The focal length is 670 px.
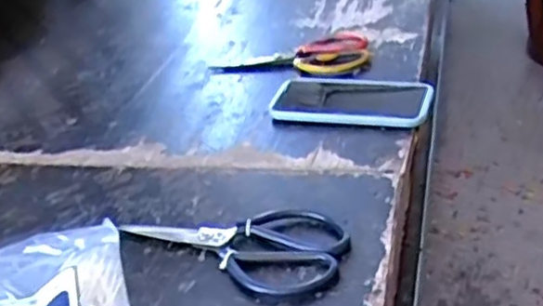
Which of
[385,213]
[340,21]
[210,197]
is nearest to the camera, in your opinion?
[385,213]

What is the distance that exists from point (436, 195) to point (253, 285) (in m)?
0.992

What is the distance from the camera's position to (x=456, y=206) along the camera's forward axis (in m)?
1.391

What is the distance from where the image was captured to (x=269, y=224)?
573 millimetres

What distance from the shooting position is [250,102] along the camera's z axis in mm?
771

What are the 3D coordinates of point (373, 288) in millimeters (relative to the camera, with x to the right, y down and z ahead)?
(77, 102, 494)

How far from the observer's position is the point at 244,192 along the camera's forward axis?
625mm

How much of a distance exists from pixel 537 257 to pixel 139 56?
2.703 ft

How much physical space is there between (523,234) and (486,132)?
1.103 feet

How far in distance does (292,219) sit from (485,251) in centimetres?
80.9

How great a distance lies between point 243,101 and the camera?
2.547 ft

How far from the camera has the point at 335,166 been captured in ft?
2.095

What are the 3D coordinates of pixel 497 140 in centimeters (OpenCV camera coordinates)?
(53.6, -2.9, 153.9)

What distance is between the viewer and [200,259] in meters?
0.554

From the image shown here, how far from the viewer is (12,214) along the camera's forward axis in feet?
2.137

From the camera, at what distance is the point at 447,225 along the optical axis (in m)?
1.346

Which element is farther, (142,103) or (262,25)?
(262,25)

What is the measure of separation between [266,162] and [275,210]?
0.081m

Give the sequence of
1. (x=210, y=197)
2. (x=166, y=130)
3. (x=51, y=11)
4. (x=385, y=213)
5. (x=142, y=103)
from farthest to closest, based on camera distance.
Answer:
(x=51, y=11) > (x=142, y=103) > (x=166, y=130) > (x=210, y=197) > (x=385, y=213)

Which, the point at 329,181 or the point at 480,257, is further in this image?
the point at 480,257

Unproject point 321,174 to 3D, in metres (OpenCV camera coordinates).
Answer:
(0.048, 0.020, 0.630)

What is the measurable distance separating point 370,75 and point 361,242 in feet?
0.942

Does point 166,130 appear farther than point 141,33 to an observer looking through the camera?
No
